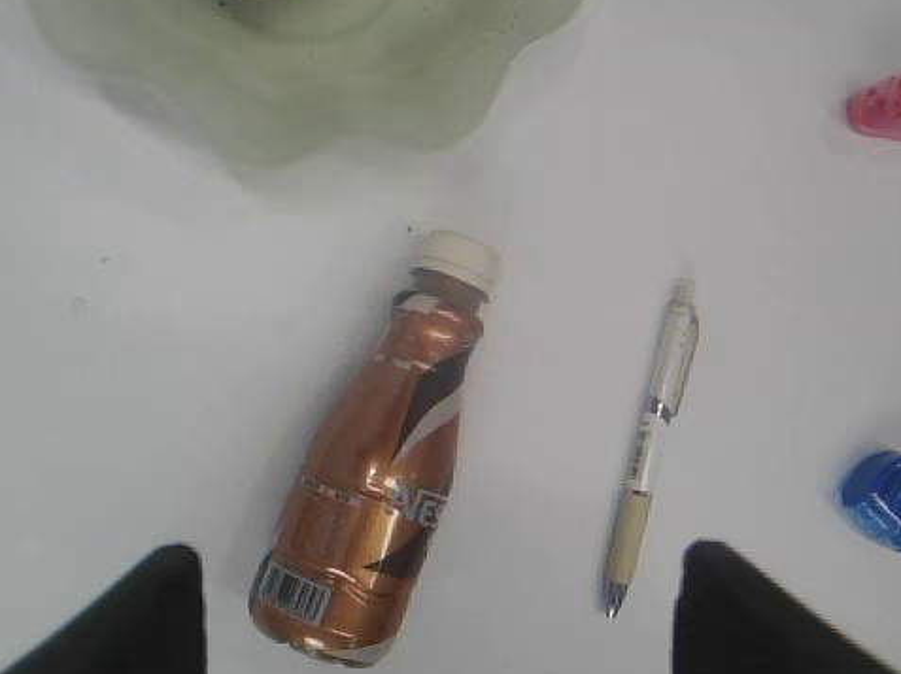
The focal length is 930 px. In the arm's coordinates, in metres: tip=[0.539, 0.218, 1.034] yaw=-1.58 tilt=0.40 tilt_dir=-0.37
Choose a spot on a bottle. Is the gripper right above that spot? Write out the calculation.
Bottle: at (333, 586)
Where the gripper would land: (342, 456)
Gap right in the image ≈ -0.003 m
Gap up in the image ≈ -0.045 m
Image right, in the arm's axes = (cos(yaw), sin(yaw)) = (cos(-1.58), sin(-1.58)) = (-0.009, -1.000)
Image up, in the arm's axes = (-sin(yaw), cos(yaw)) = (1.000, -0.009)
Move = gap right × image right + gap up × image up = -0.003 × (-0.009, -1.000) + (-0.045) × (1.000, -0.009) = (-0.045, 0.003) m
Target = tip + move = (0.539, 0.218) + (-0.045, 0.003) = (0.494, 0.221) m
Distance to move = √((-0.045)² + 0.003²) = 0.045 m
Lined up (within 0.02 m)? 0.045 ≥ 0.02, so no
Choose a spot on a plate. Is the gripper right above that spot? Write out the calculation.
Plate: at (395, 48)
Where the gripper would land: (342, 456)
Gap right in the image ≈ 0.023 m
Gap up in the image ≈ 0.165 m
Image right, in the arm's axes = (cos(yaw), sin(yaw)) = (cos(-1.58), sin(-1.58)) = (-0.009, -1.000)
Image up, in the arm's axes = (-sin(yaw), cos(yaw)) = (1.000, -0.009)
Move = gap right × image right + gap up × image up = 0.023 × (-0.009, -1.000) + 0.165 × (1.000, -0.009) = (0.165, -0.024) m
Target = tip + move = (0.539, 0.218) + (0.165, -0.024) = (0.704, 0.194) m
Distance to move = √(0.165² + (-0.024)²) = 0.167 m
Lined up (within 0.02 m)? 0.167 ≥ 0.02, so no
